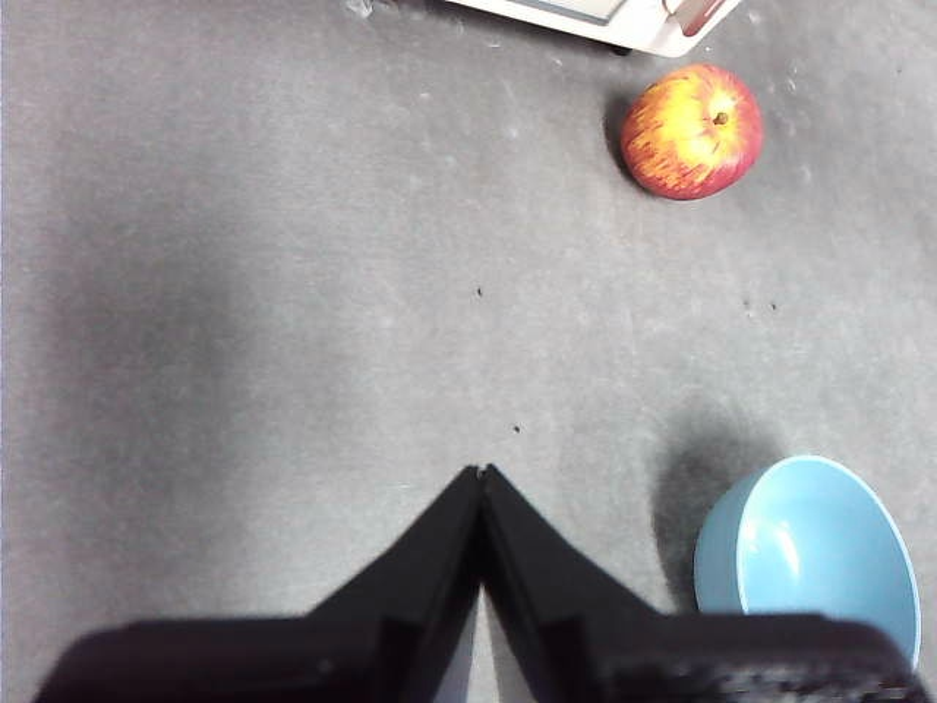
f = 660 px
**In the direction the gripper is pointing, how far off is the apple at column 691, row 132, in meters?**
0.289 m.

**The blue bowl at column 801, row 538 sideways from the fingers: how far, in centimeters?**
Right 17.6 cm.

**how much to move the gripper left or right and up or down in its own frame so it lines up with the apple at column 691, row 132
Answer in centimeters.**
Right 11.8 cm; up 5.6 cm.

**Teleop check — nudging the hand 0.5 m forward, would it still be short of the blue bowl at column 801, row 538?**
Nope.

